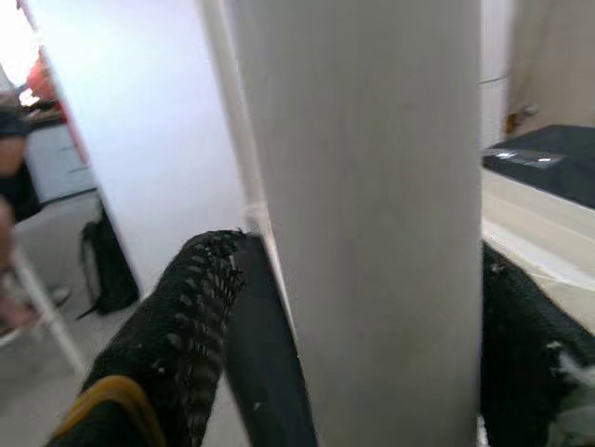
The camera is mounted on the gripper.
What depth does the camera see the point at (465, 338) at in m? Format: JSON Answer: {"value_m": 0.062}
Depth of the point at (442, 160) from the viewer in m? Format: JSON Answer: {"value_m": 0.054}
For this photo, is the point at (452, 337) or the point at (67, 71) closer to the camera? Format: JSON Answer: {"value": "point at (452, 337)"}
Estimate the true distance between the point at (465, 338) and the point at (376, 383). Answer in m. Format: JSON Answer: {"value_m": 0.017}
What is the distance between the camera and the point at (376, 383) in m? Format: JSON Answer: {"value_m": 0.062}
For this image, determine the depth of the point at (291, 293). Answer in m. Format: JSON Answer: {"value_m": 0.066}
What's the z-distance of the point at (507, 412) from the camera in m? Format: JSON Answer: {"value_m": 0.064}
